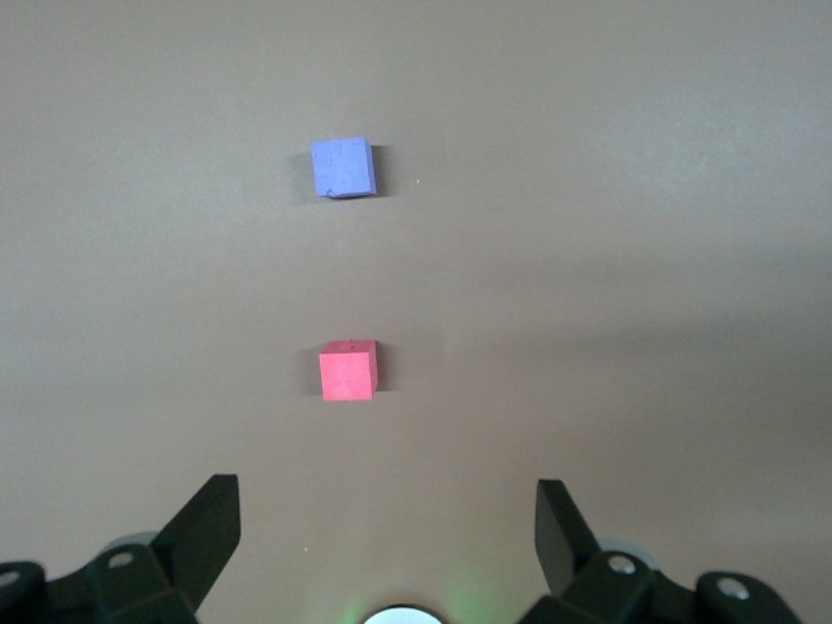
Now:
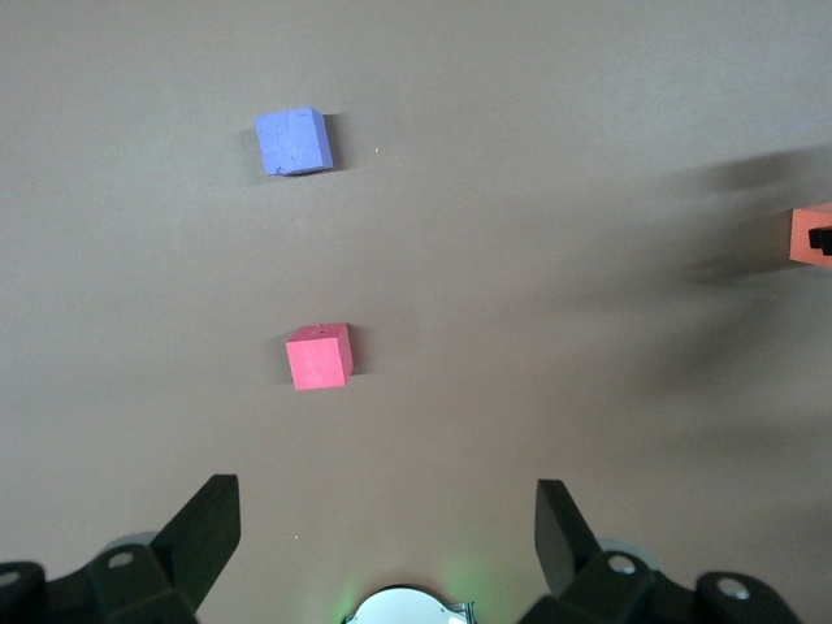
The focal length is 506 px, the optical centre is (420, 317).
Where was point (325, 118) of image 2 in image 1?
[373, 149]
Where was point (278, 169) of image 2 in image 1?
[328, 191]
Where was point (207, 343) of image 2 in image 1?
[239, 351]
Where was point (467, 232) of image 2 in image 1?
[496, 262]
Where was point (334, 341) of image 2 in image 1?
[366, 355]
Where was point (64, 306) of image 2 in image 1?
[106, 305]
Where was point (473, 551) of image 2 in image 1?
[479, 575]
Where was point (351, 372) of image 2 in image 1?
[376, 388]
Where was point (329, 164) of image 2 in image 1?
[373, 190]
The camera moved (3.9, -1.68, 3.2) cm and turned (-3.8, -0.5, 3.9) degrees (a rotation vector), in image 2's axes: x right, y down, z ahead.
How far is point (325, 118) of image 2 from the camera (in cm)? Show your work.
Match in image 1: (373, 149)
Lens distortion: small
Corrected for the turn = (373, 149) rotated by (3.8, 0.5, -3.9) degrees = (364, 115)
Shift in x = 364 - 325 = 39 px
Pixels from centre = 364 - 420 = -56 px
Depth = (focal length * move right - pixels from centre * move ahead) / shift = (506 * 3.9 - (-56) * 3.2) / 39 = (1973.4 - (-179.2)) / 39 = 2152.6 / 39 = 55.2 cm
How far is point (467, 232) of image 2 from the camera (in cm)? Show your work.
Match in image 1: (496, 262)
Lens distortion: small
Corrected for the turn = (496, 262) rotated by (3.8, 0.5, -3.9) degrees = (496, 222)
Shift in x = 496 - 467 = 29 px
Pixels from centre = 496 - 420 = 76 px
Depth = (focal length * move right - pixels from centre * move ahead) / shift = (506 * 3.9 - 76 * 3.2) / 29 = (1973.4 - 243.2) / 29 = 1730.2 / 29 = 59.7 cm
